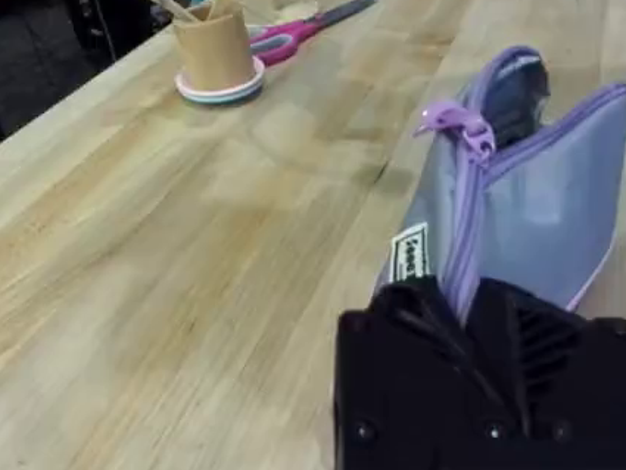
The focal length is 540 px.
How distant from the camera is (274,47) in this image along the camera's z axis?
0.542m

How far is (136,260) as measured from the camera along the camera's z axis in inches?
13.48

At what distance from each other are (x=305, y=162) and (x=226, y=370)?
0.602 ft

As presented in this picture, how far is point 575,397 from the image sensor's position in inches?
4.81

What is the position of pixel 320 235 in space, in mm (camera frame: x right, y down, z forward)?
(5, 0, 345)

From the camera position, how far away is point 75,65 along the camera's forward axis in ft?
7.859

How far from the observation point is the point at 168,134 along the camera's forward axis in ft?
1.469

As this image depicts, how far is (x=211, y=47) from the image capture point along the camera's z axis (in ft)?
1.453

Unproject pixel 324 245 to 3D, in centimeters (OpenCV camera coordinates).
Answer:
(0.8, 0.7, 33.8)

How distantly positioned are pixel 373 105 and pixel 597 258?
26.9 centimetres

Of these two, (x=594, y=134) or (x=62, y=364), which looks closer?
(x=594, y=134)

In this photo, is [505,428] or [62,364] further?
[62,364]

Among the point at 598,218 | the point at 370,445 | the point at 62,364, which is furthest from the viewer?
the point at 62,364

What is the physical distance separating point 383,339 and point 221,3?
37.2 cm

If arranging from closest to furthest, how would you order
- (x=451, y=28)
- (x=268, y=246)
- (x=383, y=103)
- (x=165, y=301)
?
(x=165, y=301) < (x=268, y=246) < (x=383, y=103) < (x=451, y=28)

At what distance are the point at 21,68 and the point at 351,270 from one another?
2.593 m

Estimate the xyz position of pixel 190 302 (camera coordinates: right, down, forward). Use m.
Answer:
(-0.071, 0.039, 0.312)

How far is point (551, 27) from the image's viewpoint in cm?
54.6

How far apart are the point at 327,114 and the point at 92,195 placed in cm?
19.7

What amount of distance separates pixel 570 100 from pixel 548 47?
10.2 cm

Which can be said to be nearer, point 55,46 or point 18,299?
point 18,299

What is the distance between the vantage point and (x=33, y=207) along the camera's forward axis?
391 mm

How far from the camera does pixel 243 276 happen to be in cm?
32.4
